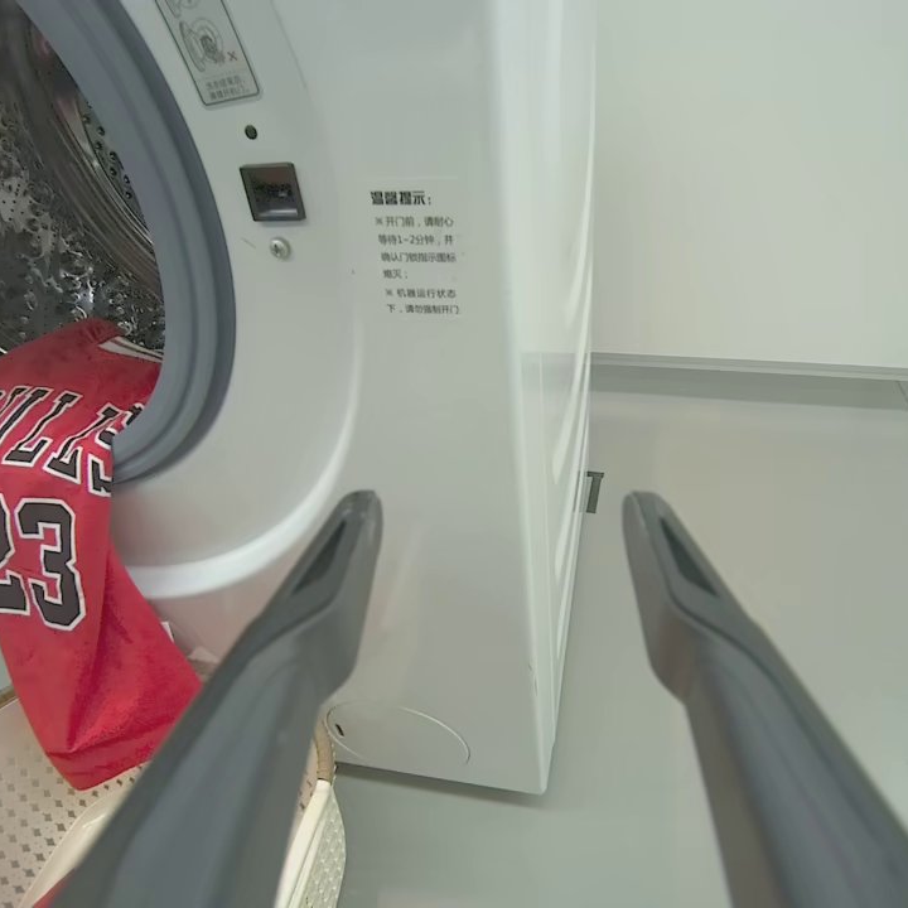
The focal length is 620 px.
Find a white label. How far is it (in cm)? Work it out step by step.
Pixel: (419, 218)
Edge pixels: (416, 180), (418, 317)
Size in the image = √((418 − 416)² + (317 − 180)²) = 137 px
Real size ≈ 4.8 cm
Depth = focal length × real size / size in the image = 620 × 4.8 / 137 = 21.7 cm
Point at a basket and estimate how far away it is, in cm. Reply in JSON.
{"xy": [4, 827], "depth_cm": 44.4}
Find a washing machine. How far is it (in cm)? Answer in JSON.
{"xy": [261, 178], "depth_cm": 23.6}
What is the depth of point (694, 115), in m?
0.69
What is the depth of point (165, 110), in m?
0.23
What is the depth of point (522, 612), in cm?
34.2
